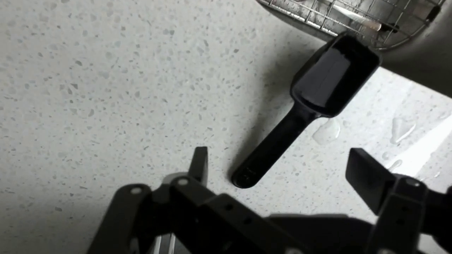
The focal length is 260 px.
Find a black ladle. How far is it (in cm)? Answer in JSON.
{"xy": [332, 77], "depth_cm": 17.4}
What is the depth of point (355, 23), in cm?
40.4
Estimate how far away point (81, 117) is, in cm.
19.4
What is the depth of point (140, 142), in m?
0.208
